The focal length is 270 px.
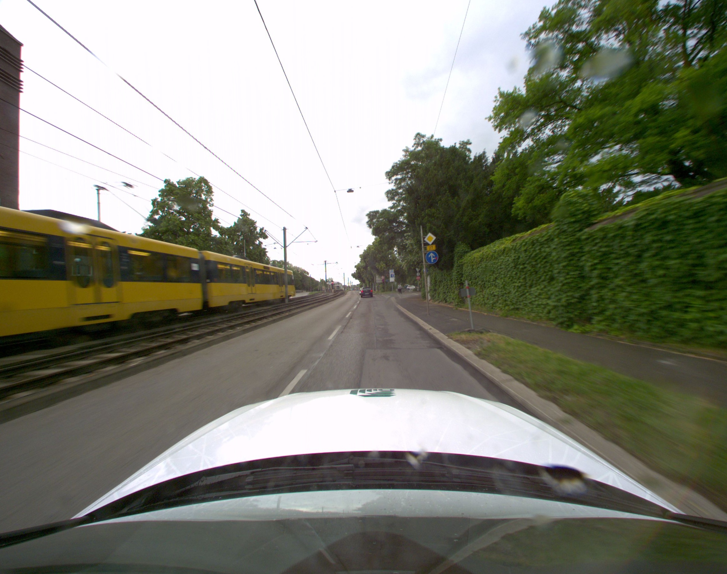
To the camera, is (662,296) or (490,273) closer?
(662,296)

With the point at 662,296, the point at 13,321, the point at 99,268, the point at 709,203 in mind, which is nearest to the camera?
the point at 709,203

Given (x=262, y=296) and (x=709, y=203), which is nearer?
(x=709, y=203)

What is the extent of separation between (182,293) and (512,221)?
18464 millimetres

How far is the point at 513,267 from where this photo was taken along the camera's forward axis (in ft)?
32.7

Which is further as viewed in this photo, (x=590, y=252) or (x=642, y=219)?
(x=590, y=252)

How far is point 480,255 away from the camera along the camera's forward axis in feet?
41.1

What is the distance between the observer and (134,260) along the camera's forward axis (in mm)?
9839

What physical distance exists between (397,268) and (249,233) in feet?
94.4

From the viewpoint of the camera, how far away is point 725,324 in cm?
406

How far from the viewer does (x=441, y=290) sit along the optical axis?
18.7 metres

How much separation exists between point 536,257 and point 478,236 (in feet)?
20.9

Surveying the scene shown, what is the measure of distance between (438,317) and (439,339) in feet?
14.5

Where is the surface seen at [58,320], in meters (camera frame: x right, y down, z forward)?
(-8.29, 0.92, 7.28)

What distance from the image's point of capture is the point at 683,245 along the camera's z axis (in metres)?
4.66

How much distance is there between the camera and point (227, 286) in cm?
1600

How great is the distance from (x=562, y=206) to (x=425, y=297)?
1656cm

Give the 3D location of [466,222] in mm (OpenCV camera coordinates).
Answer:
(5456, -3488, 15224)

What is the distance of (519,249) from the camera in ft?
31.2

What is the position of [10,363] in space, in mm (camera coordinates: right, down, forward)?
(-7684, 1644, 5830)

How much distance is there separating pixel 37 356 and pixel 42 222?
3.41 meters

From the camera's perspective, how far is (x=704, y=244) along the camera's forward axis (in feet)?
14.2

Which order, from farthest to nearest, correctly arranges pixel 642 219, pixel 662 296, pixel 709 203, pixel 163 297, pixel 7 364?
pixel 163 297 > pixel 7 364 > pixel 642 219 > pixel 662 296 > pixel 709 203
